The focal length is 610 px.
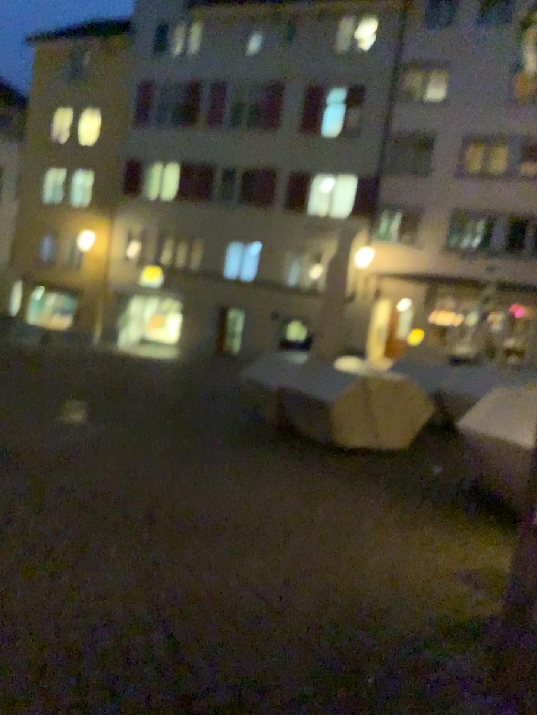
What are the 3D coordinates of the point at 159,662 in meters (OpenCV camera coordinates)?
(-0.39, 1.12, 2.16)

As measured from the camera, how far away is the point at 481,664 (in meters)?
2.37

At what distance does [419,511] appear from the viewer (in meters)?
4.17

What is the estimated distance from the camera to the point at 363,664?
2.31 m

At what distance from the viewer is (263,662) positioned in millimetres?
2238

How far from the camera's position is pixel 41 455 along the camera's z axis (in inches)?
183

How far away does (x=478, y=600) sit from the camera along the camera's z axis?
9.55 ft

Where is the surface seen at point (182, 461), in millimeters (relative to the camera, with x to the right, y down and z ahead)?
(-683, 888, 4828)

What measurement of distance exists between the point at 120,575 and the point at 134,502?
1023 millimetres

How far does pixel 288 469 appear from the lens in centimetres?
490

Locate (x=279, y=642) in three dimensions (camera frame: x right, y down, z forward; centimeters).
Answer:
(5, 116, 239)

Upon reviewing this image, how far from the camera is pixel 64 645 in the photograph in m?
2.22

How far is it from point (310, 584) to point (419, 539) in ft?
3.29

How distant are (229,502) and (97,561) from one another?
3.86 feet

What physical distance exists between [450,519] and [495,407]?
1.11 meters

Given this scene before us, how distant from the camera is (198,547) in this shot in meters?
3.22
